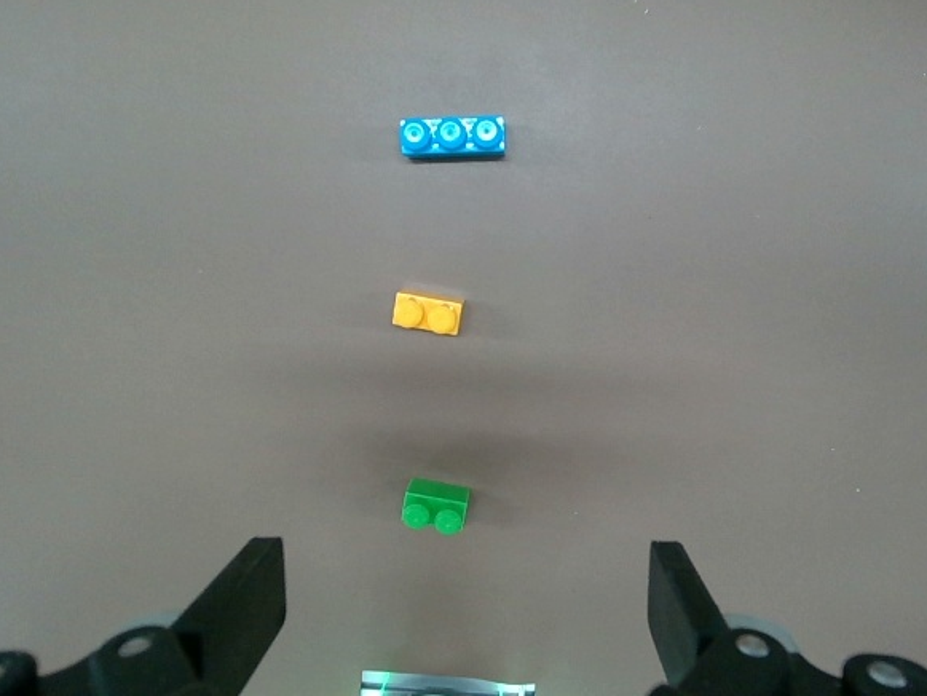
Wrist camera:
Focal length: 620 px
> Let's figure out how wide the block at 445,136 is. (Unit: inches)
1.4 inches
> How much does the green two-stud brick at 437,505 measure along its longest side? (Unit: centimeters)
6.3 centimeters
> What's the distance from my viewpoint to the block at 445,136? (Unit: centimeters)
54.8 centimeters
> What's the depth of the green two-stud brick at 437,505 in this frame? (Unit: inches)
24.2 inches
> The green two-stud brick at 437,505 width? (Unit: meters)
0.043 meters
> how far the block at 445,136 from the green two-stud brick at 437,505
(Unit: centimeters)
35.3 centimeters
